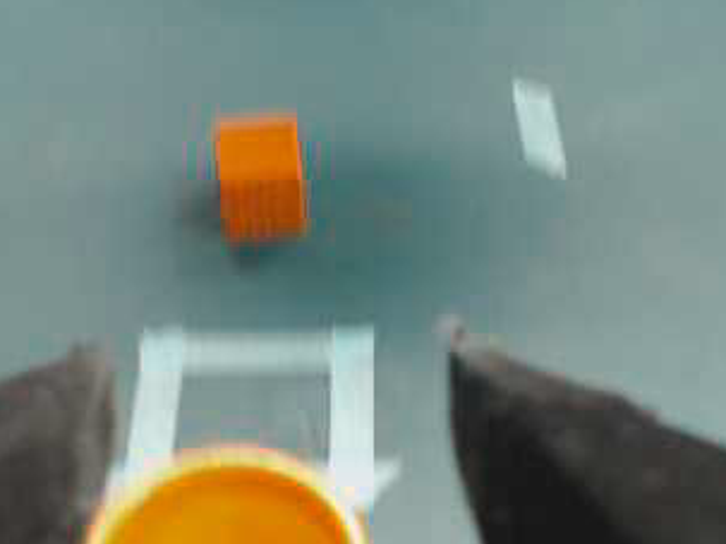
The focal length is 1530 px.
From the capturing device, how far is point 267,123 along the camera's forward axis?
44.6 cm

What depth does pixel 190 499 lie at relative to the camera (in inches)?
12.76

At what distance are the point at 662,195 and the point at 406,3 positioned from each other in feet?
0.428

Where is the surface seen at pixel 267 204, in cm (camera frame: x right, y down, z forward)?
(-2.8, -1.9, 43.9)

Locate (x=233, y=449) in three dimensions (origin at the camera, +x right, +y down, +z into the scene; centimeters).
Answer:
(-3.3, 4.6, 39.0)

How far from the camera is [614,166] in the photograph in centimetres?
47.1

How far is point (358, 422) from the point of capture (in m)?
0.396

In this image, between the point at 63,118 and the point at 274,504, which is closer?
the point at 274,504

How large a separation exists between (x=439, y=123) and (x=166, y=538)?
20.5cm

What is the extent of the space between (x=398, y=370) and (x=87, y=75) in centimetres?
17.3

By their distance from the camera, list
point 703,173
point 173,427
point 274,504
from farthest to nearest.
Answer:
point 703,173
point 173,427
point 274,504

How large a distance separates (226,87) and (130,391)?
13.8 cm

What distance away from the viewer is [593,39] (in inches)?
20.49

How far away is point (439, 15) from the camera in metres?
0.533

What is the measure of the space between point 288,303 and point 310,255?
21mm

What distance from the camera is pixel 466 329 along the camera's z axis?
0.420 m

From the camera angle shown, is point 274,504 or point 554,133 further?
point 554,133

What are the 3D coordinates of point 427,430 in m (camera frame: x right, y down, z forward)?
(0.017, 0.041, 0.394)

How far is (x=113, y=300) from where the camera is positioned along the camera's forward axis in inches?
17.00

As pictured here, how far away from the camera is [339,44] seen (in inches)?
20.57

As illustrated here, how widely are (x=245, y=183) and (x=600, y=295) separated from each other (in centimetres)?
10.4

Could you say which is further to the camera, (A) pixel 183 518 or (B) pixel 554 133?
(B) pixel 554 133

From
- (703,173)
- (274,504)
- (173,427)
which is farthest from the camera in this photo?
(703,173)
